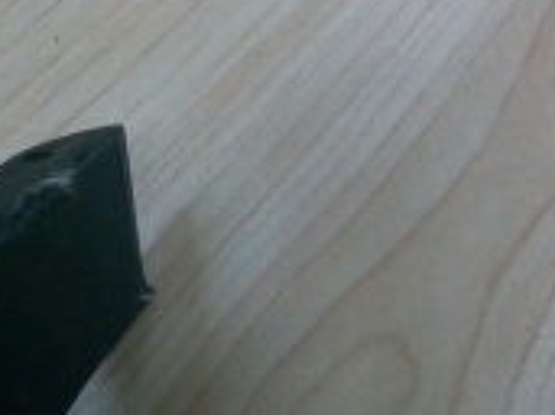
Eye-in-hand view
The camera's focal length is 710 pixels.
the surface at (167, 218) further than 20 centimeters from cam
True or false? False.
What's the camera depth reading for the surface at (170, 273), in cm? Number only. 10.3
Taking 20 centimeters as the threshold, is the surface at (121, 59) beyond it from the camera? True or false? False.
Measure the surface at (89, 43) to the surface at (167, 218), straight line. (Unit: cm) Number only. 3.4
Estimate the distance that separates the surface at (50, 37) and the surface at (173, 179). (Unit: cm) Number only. 3.4
